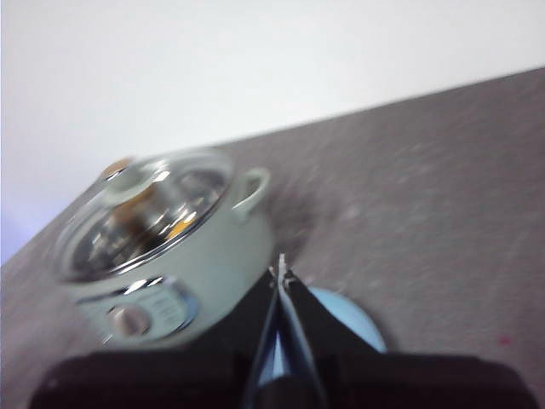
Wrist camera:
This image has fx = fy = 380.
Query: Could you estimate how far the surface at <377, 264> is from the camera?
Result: 42.9cm.
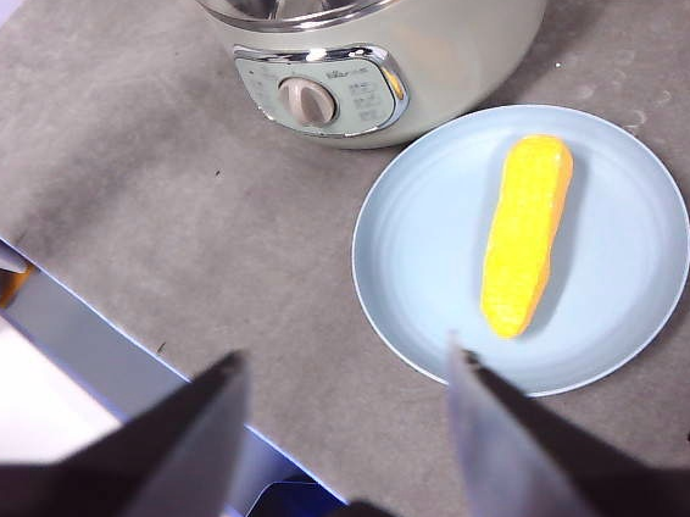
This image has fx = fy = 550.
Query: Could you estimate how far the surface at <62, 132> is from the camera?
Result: 58.1cm.
